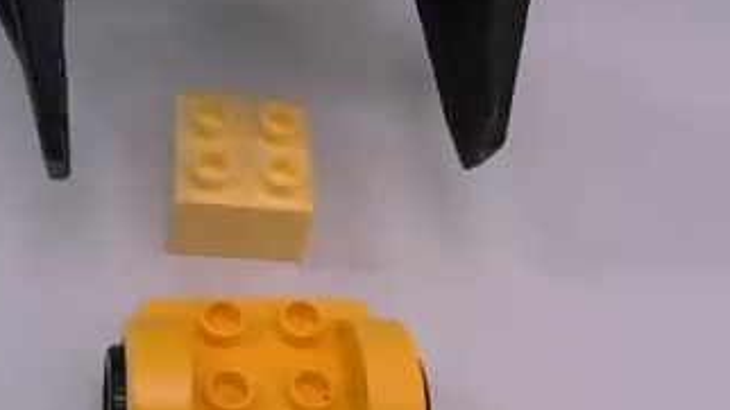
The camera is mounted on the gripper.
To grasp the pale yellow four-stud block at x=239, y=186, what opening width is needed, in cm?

3.1 centimeters

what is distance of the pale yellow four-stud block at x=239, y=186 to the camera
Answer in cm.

20.4 centimeters

